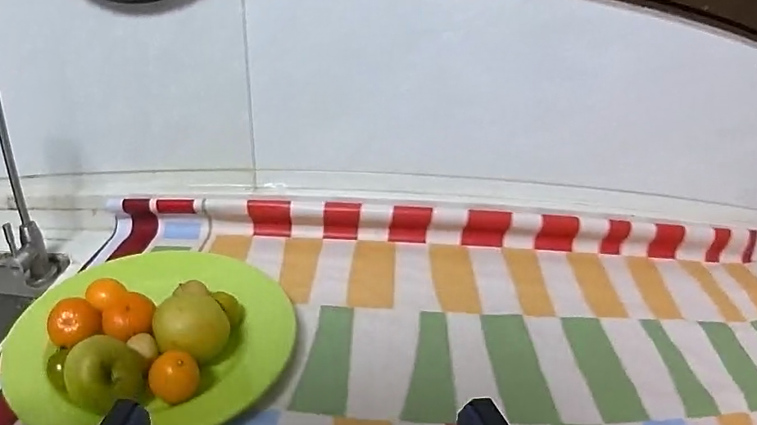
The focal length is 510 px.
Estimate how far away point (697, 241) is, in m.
0.424
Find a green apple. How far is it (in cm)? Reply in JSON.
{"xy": [101, 369], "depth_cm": 27.8}
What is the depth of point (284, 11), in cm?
40.7
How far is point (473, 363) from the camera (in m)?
0.336
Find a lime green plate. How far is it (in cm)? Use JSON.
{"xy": [256, 354], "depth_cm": 33.3}
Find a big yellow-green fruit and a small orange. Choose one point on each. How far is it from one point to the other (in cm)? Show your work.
Big yellow-green fruit: pixel (193, 325), depth: about 31.4 cm
Small orange: pixel (174, 373), depth: about 29.1 cm
Gap in the image plane: about 2.8 cm
Depth gap = 31.4 - 29.1 = 2.3 cm
Straight-line distance = sqrt(gap in the image plane^2 + depth gap^2) = sqrt(2.8^2 + 2.3^2) = 3.6 cm
